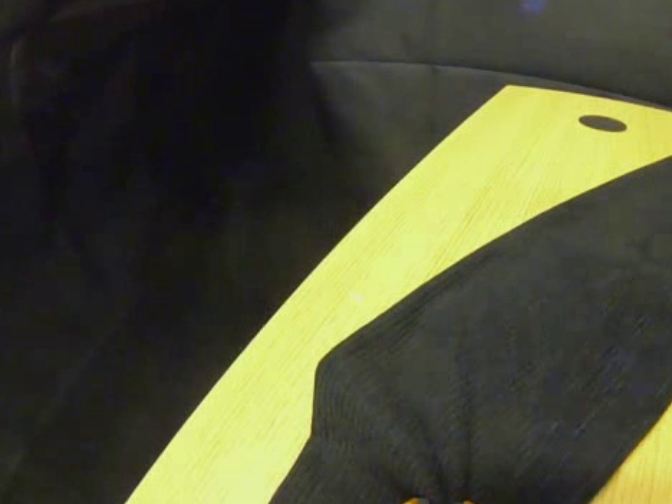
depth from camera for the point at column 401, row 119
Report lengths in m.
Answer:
0.863 m.
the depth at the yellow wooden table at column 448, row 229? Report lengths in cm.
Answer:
24.4 cm.
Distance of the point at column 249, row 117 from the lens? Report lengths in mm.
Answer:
696 mm.
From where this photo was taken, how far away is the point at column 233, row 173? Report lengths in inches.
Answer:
26.6 in.
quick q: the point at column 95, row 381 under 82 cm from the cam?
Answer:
Yes.
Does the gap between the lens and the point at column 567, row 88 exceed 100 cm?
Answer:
No.
